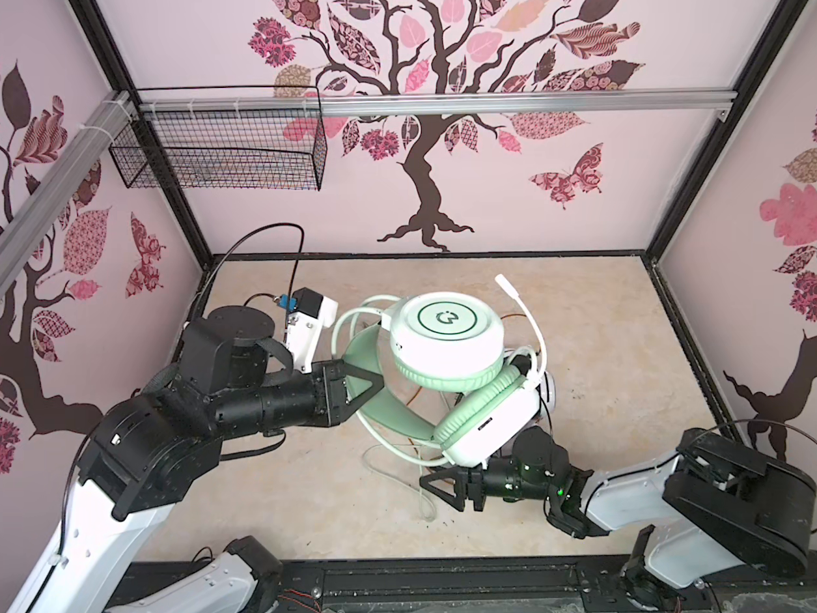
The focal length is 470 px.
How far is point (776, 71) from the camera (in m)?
0.871
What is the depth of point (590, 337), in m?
1.072
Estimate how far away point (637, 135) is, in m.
1.043
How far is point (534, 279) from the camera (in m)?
1.188
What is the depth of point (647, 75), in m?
0.922
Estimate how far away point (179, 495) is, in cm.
39.5
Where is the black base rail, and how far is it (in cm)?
(482, 592), 77.0 cm
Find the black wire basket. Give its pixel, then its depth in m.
(289, 152), 0.825 m
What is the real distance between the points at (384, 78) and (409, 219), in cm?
36.5
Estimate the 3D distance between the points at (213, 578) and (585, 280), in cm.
99.1
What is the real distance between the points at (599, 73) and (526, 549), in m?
0.894
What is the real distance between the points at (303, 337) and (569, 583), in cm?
60.8
